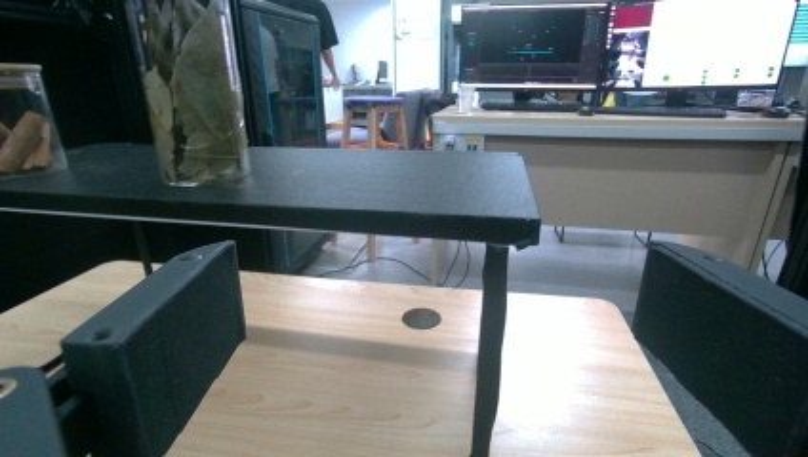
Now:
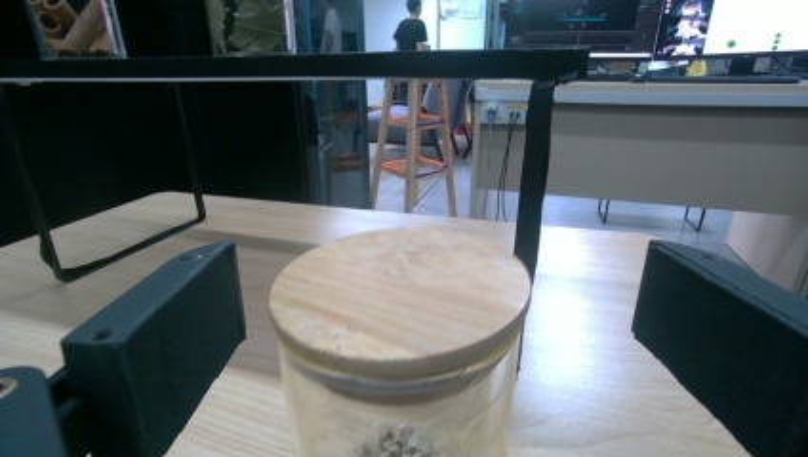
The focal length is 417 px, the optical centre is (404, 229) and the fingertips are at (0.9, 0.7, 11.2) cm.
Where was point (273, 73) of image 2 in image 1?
[228, 219]
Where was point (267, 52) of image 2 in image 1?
[221, 180]
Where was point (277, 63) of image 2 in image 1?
[233, 211]
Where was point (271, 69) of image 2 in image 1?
[226, 216]
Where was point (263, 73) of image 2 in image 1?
[218, 219]
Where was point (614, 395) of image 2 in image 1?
out of view
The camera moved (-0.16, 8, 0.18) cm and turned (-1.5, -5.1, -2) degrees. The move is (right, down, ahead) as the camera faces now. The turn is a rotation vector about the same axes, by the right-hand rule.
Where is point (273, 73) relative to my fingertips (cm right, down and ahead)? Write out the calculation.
Match in image 1: (228, 219)
Lens distortion: small
Without the rotation = (228, 219) rotated by (1.5, 5.1, 2) degrees = (271, 203)
Parallax in y = 203 - 73 = 130 px
Pixels from centre = 203 - 229 = -26 px
Depth = (focal length * move down - pixels from centre * move ahead) / parallax = (417 * 8 - (-26) * 0.18) / 130 = (3336 - (-4.68)) / 130 = 3340.68 / 130 = 25.7 cm
Right of the camera = (x - centre x) * depth / focal length = (273 - 404) * 25.7 / 417 = -8.1 cm
Down from the camera = (y - centre y) * depth / focal length = (73 - 229) * 25.7 / 417 = -9.6 cm
Offset = (right, down, depth) - fingertips = (-8.1, -9.6, 25.7) - (0.9, 0.7, 11.2) = (-9.0, -10.3, 14.5) cm
Between the fingers? no
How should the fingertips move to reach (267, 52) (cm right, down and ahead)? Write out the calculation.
Match in image 1: (221, 180)
Lens distortion: small
Without the rotation = (221, 180) rotated by (1.5, 5.1, 2) degrees = (265, 165)
Parallax in y = 165 - 52 = 113 px
Pixels from centre = 165 - 229 = -64 px
Depth = (focal length * move down - pixels from centre * move ahead) / parallax = (417 * 8 - (-64) * 0.18) / 113 = (3336 - (-11.52)) / 113 = 3347.52 / 113 = 29.6 cm
Right of the camera = (x - centre x) * depth / focal length = (267 - 404) * 29.6 / 417 = -9.7 cm
Down from the camera = (y - centre y) * depth / focal length = (52 - 229) * 29.6 / 417 = -12.6 cm
Offset = (right, down, depth) - fingertips = (-9.7, -12.6, 29.6) - (0.9, 0.7, 11.2) = (-10.6, -13.3, 18.4) cm
Between the fingers? no
